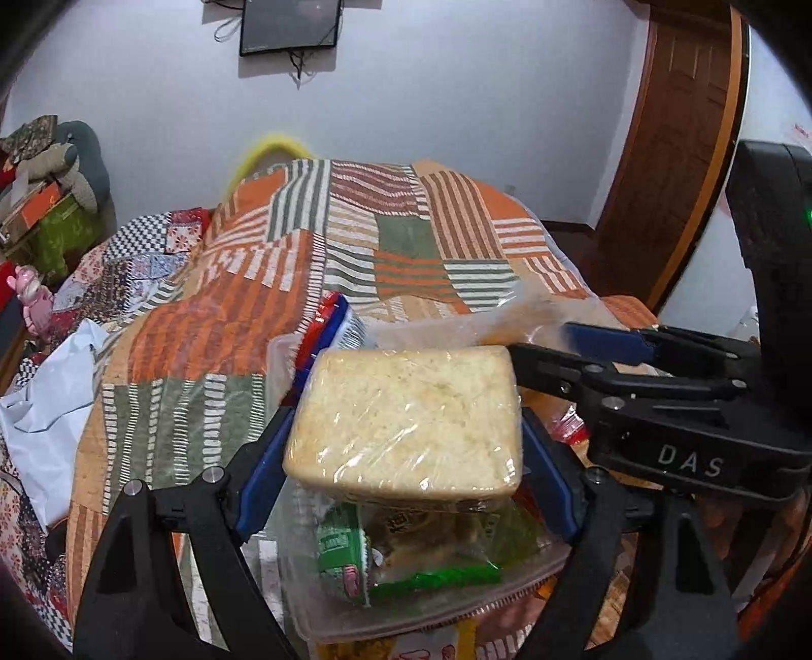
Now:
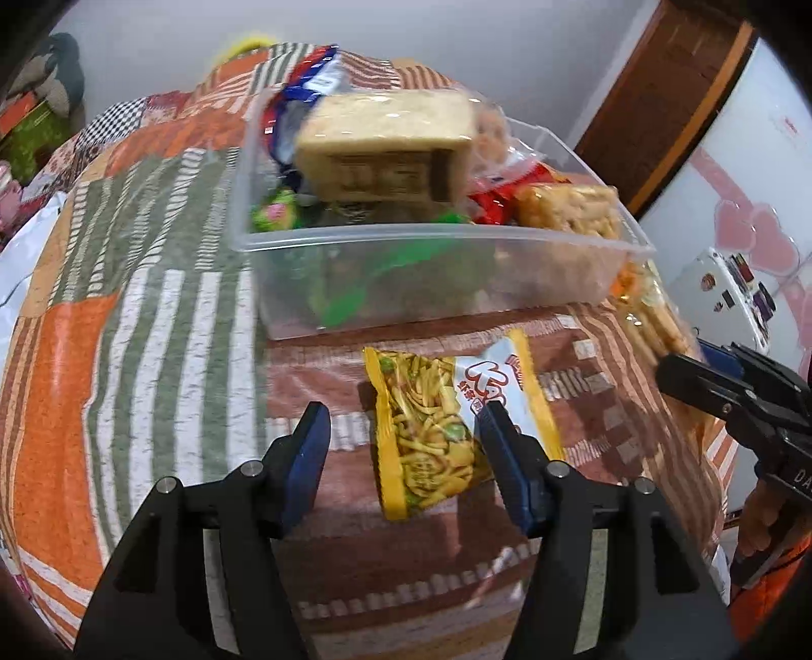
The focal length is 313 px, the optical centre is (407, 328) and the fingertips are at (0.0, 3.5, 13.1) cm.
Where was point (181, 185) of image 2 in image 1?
[212, 424]
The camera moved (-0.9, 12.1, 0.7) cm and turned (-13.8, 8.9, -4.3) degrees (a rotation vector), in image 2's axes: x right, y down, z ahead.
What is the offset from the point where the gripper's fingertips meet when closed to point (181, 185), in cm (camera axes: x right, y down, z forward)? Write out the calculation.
In image 1: (212, 424)
Lens distortion: too large to triangulate
Estimated depth ≈ 16.9 cm
Right of the camera ≈ -16.7 cm
Down from the camera ≈ -10.6 cm
From the fingertips = (right, down, depth) - fingertips = (-16.7, -10.6, 16.9) - (0.0, 3.5, 13.1) = (-16.7, -14.1, 3.8) cm
Between the fingers? no
